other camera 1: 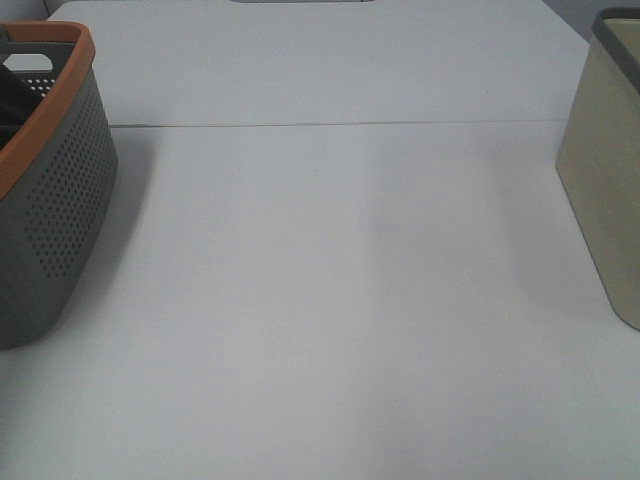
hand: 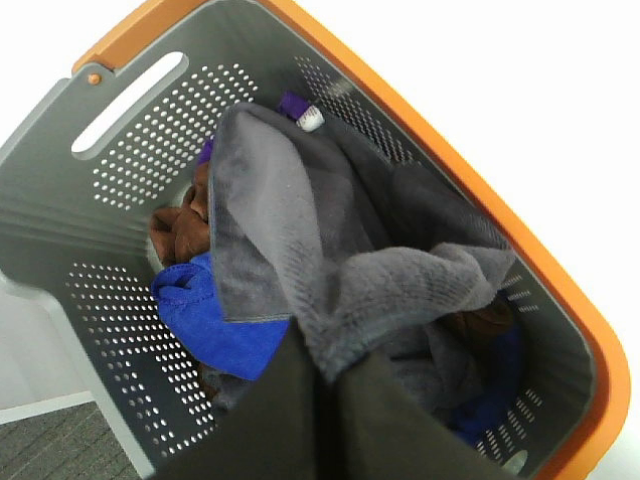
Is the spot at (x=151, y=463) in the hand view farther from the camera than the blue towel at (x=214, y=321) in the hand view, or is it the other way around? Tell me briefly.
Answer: I think the blue towel at (x=214, y=321) in the hand view.
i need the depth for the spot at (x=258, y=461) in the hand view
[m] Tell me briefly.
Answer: 0.064 m, roughly.
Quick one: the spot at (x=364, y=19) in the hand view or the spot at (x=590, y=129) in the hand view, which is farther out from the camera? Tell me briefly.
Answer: It would be the spot at (x=364, y=19) in the hand view.
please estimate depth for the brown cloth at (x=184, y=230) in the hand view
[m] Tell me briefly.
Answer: Around 0.426 m.
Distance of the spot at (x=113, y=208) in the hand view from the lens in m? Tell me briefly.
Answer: Close to 0.446 m.
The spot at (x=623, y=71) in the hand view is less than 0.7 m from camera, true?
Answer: yes
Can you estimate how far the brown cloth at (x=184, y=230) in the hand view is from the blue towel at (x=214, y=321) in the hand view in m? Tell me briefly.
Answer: 0.082 m or so.
